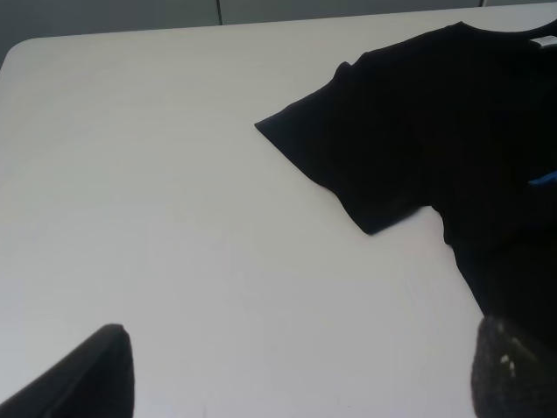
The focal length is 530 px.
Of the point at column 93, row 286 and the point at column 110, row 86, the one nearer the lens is the point at column 93, row 286.
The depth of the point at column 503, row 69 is 58.3 cm.
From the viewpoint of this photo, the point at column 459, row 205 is 46.2 cm away.
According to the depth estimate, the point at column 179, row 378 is 38.1 cm from the camera.
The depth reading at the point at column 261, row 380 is 37.9 cm.
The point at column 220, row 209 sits 47.7 cm from the camera.
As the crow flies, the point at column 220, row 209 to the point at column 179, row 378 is 15.4 cm.
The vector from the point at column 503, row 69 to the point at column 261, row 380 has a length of 42.6 cm.
